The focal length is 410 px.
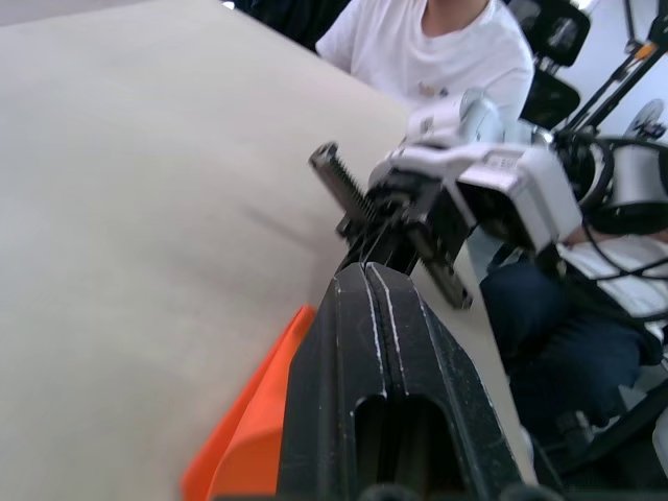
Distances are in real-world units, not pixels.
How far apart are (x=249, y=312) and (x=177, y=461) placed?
2.76 inches

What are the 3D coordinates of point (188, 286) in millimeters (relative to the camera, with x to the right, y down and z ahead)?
(-63, 16, 179)

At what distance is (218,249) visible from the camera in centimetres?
20.4

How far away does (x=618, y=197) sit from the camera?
0.267 m

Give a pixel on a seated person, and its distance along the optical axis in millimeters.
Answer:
(428, 51), 879 millimeters

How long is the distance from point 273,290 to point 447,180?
0.104 meters

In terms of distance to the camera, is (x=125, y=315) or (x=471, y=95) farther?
(x=471, y=95)

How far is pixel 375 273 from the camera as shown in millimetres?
83

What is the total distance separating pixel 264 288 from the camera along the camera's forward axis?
198 mm

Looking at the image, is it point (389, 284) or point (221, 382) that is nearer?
point (389, 284)

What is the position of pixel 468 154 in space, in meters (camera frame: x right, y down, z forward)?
(0.067, -0.047, 0.203)

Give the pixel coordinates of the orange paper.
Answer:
(245, 434)

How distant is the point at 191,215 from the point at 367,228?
0.312ft

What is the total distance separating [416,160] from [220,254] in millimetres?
116

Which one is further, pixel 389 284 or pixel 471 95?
pixel 471 95

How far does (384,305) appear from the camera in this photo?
72 mm

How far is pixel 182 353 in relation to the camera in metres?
0.155

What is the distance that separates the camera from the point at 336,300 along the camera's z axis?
75mm

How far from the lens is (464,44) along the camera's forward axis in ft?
2.837
